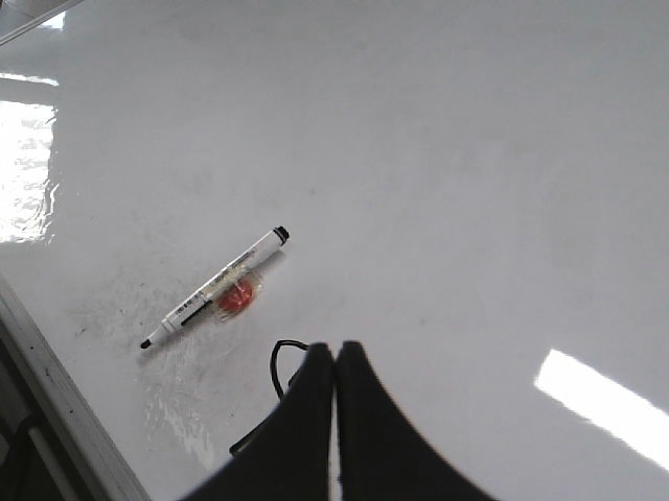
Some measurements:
- What's the camera's distance to the point at (414,135), in mm?
- I'd say 487 millimetres.
- If I'm looking through this camera, how far away is the point at (354,277), in mm?
- I'd estimate 402 millimetres.
- What's the as-the-crow-flies distance from the point at (414,135) to the point at (246,327), in mm?
- About 238 millimetres.
- Estimate the camera's range to the point at (239,227). Answer in mm.
- It's roughly 461 millimetres from the lens.
- the point at (246,327) further than 170 millimetres from cam
Return a boolean.
- True
- Which has the larger depth value, the point at (212,104) or the point at (383,158)?
- Looks like the point at (212,104).
